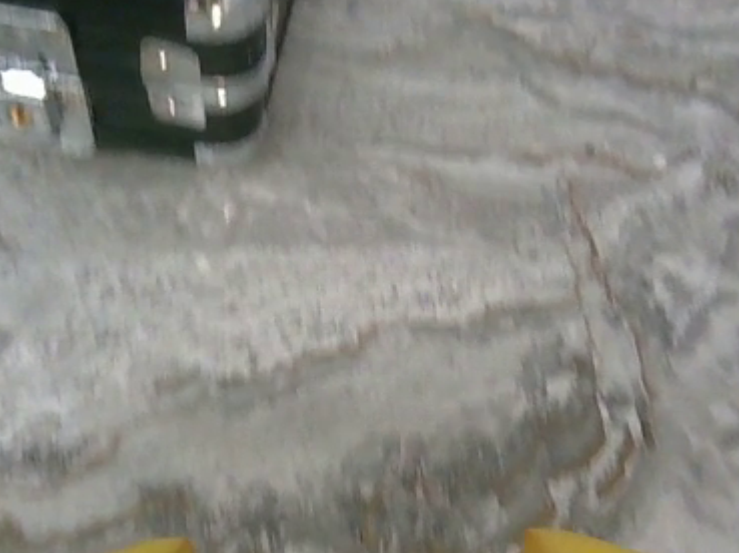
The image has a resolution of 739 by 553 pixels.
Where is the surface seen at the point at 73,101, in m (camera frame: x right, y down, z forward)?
(-0.068, -0.040, 0.178)

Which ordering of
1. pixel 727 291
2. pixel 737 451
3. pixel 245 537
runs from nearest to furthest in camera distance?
1. pixel 245 537
2. pixel 737 451
3. pixel 727 291

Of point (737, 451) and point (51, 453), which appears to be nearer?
point (51, 453)

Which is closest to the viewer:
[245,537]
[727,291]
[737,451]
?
[245,537]

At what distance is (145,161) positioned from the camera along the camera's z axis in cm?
20.9

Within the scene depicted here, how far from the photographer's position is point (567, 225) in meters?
0.215

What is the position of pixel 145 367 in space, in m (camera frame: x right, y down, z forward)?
(-0.051, 0.021, 0.177)

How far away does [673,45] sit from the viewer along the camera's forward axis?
26.3 centimetres

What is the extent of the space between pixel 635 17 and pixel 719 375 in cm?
13.6

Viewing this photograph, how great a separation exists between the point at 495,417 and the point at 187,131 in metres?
0.099

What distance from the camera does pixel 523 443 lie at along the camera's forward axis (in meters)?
0.178

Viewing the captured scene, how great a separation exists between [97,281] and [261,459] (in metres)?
0.060

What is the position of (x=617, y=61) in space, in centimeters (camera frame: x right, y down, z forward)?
(8.1, -7.0, 25.5)

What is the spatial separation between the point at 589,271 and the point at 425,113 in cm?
6.7

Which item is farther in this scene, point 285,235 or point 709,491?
point 285,235

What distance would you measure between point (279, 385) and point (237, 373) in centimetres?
1.0

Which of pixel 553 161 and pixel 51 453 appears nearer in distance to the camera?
pixel 51 453

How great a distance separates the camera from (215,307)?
187mm

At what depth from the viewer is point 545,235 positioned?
8.34 inches

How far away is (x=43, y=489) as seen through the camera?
0.159 m

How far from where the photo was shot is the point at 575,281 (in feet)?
0.671

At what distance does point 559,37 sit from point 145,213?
148mm

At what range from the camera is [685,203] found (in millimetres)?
225
